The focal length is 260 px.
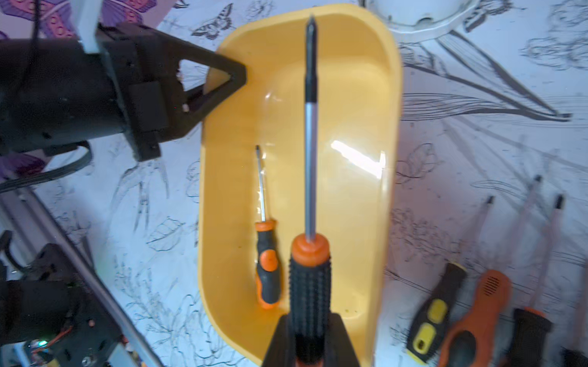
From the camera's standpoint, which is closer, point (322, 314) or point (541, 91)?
point (322, 314)

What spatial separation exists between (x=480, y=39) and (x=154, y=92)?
1.170 ft

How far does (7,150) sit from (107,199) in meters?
0.301

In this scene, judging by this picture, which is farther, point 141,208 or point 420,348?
point 141,208

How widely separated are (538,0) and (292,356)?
1.450 feet

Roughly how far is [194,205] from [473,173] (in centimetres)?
33.3

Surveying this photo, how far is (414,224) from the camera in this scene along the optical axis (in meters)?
0.258

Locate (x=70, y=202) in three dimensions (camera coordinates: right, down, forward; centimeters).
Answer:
(-35.8, 2.9, 43.7)

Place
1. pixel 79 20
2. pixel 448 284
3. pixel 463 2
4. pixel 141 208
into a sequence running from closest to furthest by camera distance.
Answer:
pixel 79 20, pixel 448 284, pixel 463 2, pixel 141 208

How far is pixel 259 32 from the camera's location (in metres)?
0.189

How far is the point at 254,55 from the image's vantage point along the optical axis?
0.211m

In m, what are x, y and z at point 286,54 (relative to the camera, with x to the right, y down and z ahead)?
(-0.005, -0.097, 0.208)

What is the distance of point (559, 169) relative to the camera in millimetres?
231

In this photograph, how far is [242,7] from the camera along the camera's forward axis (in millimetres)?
462

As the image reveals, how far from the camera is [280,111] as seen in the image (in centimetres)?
24.0

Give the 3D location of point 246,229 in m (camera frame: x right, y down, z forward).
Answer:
(-0.047, 0.043, 0.263)

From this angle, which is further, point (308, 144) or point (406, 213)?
point (406, 213)

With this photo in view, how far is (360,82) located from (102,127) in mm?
176

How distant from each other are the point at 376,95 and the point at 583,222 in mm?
215

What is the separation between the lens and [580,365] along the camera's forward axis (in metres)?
0.177

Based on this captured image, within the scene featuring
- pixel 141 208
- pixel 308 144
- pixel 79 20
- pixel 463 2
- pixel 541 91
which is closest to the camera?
pixel 308 144

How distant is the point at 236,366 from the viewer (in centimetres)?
27.1

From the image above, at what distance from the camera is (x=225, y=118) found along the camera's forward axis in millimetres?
231
